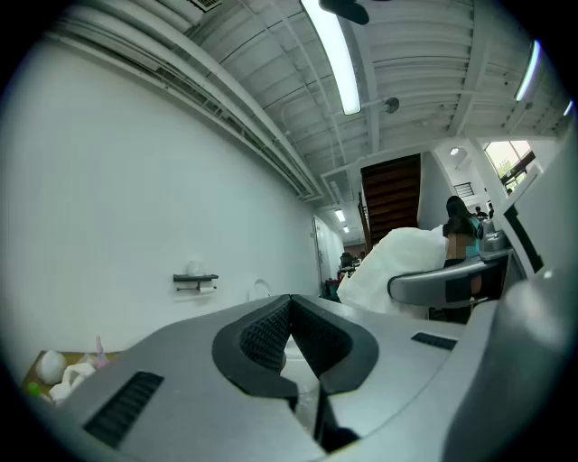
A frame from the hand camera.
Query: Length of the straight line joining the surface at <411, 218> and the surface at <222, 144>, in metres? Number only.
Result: 4.105
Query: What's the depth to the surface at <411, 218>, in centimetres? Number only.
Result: 274.4
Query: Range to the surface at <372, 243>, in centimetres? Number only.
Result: 342.7
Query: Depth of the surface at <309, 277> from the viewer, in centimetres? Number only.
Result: 262.8
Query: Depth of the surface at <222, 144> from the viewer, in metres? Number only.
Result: 1.278
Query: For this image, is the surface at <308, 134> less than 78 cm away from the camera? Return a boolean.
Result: false
